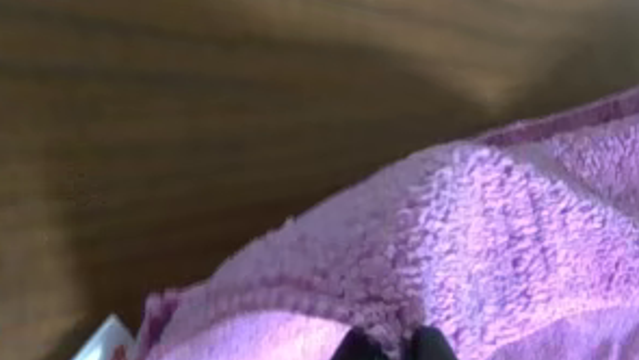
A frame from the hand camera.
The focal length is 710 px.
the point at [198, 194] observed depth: 17.2 centimeters
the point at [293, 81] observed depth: 19.1 centimeters
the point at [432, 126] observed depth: 22.1 centimeters
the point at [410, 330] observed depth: 9.5 centimeters
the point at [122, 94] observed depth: 16.2 centimeters
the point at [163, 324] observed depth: 15.5 centimeters
